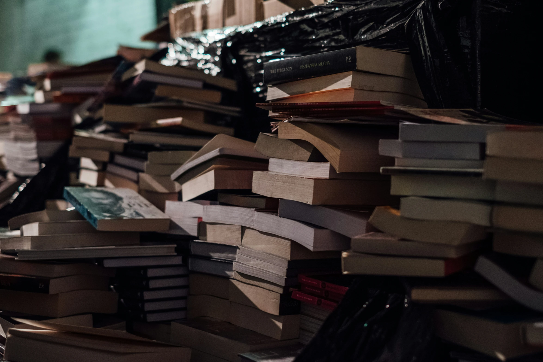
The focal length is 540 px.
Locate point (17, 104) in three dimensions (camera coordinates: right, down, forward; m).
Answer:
(-1.30, -0.39, 2.75)

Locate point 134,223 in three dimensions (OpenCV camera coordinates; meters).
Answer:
(-0.38, 0.12, 1.46)

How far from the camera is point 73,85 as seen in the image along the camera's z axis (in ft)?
8.32

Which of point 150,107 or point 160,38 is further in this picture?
point 160,38

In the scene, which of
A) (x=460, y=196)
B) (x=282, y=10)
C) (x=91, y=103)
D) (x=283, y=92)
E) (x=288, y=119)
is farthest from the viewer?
(x=91, y=103)

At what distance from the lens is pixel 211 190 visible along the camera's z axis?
147 centimetres

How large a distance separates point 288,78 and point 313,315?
0.58m

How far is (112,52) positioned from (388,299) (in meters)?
4.08

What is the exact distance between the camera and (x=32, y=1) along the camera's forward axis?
5504mm

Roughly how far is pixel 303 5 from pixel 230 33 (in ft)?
1.10

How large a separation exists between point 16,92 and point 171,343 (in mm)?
2518

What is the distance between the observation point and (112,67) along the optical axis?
2.53m

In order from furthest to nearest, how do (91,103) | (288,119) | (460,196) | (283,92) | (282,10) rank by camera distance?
(91,103), (282,10), (283,92), (288,119), (460,196)

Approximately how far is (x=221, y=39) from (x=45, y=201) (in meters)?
1.09

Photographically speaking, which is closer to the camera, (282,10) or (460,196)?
(460,196)

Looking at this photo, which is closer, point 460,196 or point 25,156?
point 460,196

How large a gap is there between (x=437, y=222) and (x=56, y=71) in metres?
2.20

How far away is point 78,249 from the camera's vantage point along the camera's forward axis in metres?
1.43

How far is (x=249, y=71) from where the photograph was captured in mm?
1949

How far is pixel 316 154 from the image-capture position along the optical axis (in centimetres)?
117

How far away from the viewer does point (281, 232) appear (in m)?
1.23

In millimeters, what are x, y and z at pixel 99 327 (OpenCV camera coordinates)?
(-472, 403, 1470)

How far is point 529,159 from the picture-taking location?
0.79m
